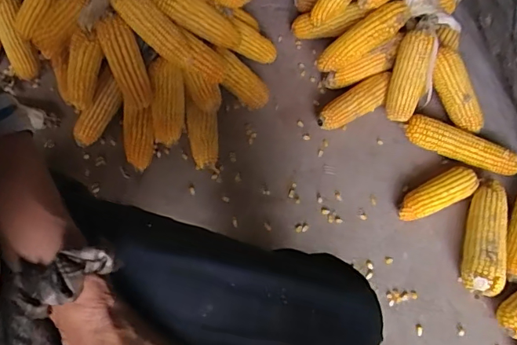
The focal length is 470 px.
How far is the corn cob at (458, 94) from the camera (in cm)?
88.2
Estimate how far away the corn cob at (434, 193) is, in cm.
82.9
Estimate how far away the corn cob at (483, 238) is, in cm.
78.9
